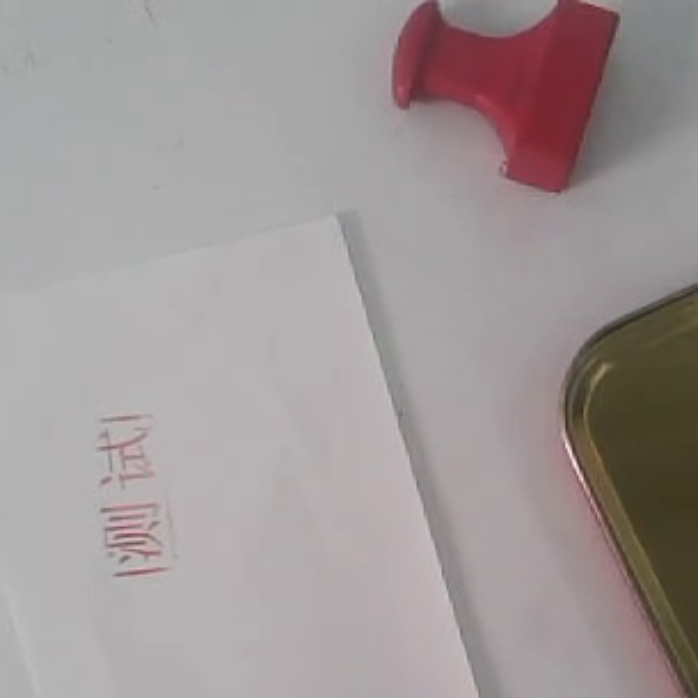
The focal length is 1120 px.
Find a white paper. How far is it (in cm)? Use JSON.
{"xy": [188, 468], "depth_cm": 28.6}
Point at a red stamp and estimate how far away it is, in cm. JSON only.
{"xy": [133, 509], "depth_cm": 28.3}
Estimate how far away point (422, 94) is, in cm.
29.7
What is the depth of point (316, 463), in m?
0.291
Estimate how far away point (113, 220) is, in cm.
28.9
